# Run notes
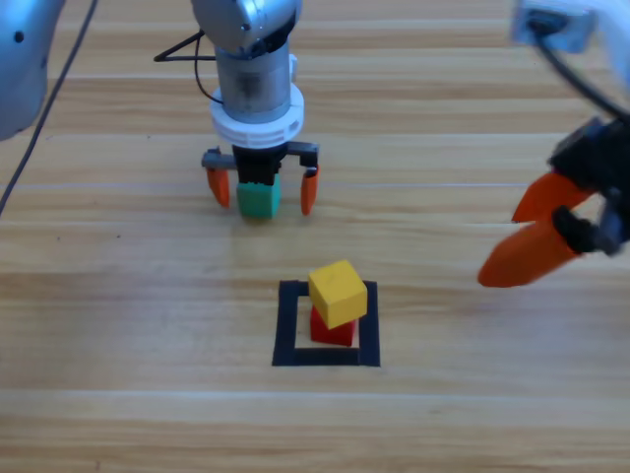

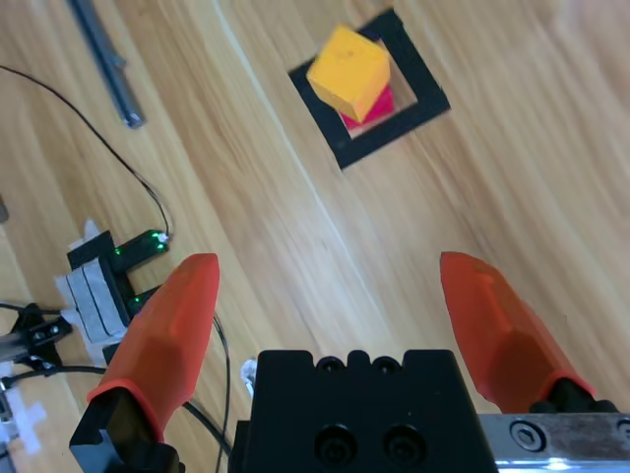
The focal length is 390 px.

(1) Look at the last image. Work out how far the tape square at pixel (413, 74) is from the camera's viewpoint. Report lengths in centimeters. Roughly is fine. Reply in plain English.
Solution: Approximately 32 cm.
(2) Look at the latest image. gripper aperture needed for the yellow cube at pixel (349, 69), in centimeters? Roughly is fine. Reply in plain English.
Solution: It's about 5 cm across.
